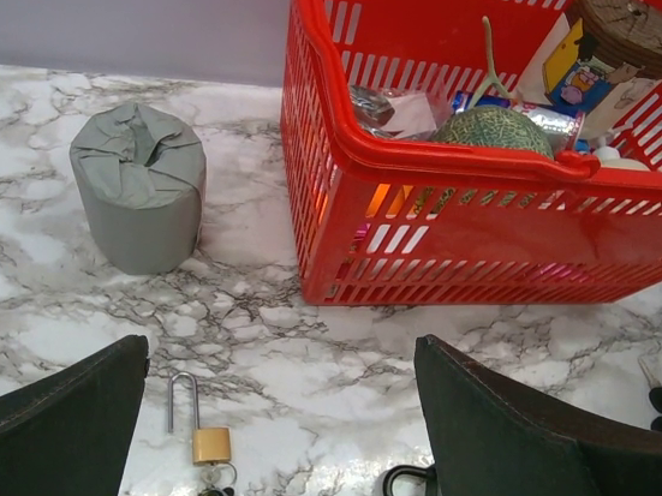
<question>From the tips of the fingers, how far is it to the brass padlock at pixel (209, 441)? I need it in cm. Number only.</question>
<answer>25.7</answer>
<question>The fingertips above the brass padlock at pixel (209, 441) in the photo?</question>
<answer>yes</answer>
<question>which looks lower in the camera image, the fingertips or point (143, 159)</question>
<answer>the fingertips</answer>
